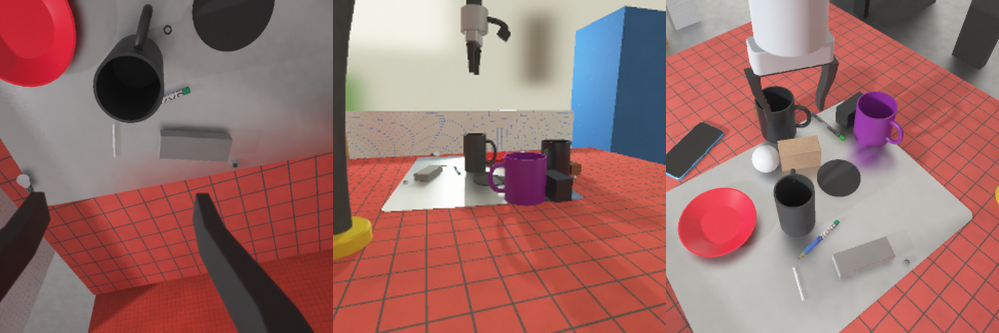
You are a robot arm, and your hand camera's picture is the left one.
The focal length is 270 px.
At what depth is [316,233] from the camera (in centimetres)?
53.2

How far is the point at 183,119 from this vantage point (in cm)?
39.0

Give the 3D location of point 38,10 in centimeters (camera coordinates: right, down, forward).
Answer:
(-15.1, -18.4, 30.5)

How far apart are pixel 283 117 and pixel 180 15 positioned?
0.661 ft

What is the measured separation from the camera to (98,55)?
13.32 inches

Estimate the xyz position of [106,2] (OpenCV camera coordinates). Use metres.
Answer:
(-0.071, -0.192, 0.306)

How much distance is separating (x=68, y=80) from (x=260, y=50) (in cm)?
25.4

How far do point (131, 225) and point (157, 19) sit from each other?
13.93 inches

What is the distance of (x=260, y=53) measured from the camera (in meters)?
0.343

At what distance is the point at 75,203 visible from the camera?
18.88 inches

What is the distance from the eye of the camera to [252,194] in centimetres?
47.5

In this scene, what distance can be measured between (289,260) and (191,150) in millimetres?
377

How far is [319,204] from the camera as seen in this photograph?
0.490m

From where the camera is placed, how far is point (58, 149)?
414 millimetres

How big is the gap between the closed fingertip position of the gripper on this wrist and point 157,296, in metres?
0.586

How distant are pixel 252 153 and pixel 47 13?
341mm

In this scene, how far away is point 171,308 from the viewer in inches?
23.13

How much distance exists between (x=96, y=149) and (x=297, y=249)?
450 mm

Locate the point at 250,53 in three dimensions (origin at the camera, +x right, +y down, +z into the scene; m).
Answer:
(0.105, -0.143, 0.343)
